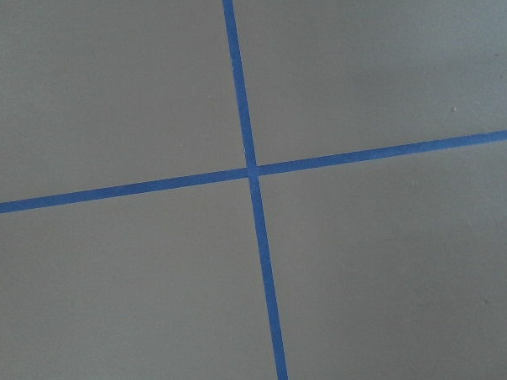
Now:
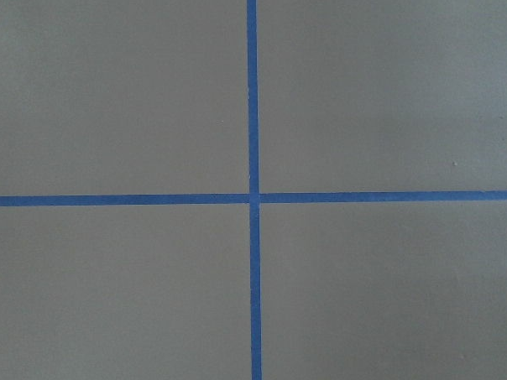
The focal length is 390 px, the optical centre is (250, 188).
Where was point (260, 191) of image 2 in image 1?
[258, 164]
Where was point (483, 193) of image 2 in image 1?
[487, 135]
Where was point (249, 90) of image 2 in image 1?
[233, 60]
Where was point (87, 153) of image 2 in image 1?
[76, 149]
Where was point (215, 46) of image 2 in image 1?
[191, 19]
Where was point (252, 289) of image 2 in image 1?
[262, 264]
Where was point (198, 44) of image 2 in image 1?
[173, 20]
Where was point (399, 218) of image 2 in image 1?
[403, 172]
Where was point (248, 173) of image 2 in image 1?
[243, 146]
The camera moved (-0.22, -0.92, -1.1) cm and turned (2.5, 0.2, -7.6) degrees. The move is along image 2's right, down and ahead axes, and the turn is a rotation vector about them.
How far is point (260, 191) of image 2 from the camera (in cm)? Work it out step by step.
In image 1: (258, 164)
Lens distortion: small
With the camera's turn undone = (258, 164) rotated by (-2.5, -0.2, 7.6) degrees = (259, 182)
Shift in y = 182 - 191 = -9 px, too small to triangulate
Depth ≈ 39.3 cm
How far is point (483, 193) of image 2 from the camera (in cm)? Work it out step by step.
In image 1: (487, 135)
Lens distortion: small
With the camera's turn undone = (487, 135) rotated by (-2.5, -0.2, 7.6) degrees = (488, 184)
Shift in y = 184 - 193 = -9 px, too small to triangulate
Depth ≈ 39.8 cm
